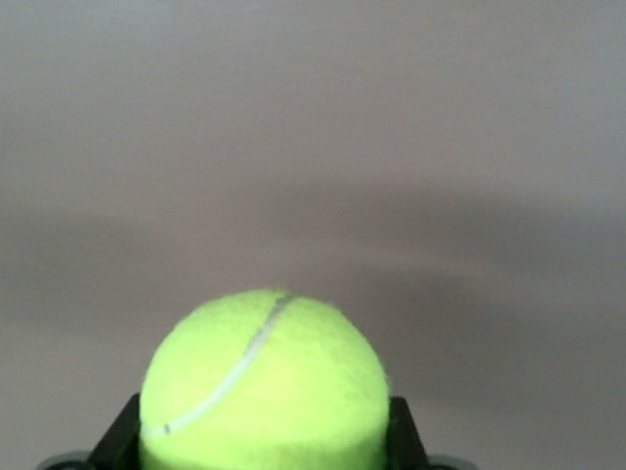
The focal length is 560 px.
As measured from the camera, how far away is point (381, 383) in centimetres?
13.7

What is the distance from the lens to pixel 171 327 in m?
0.250

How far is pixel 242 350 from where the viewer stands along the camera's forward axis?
12.2 cm

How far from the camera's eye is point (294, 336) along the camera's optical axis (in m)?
0.127

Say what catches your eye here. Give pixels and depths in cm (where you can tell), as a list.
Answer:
- bare counter (420, 88)
- tennis ball (264, 424): 11.6 cm

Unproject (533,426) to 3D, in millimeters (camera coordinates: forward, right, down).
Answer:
(269, 106, 92)

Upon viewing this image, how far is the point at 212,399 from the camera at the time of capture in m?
0.118

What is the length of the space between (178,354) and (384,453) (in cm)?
5.5

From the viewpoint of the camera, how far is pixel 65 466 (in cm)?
11.8

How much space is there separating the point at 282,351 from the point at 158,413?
3.1 centimetres

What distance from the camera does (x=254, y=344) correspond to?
0.404 feet

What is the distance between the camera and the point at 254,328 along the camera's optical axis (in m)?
0.126

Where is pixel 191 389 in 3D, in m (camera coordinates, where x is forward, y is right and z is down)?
(0.121, -0.026, 0.033)
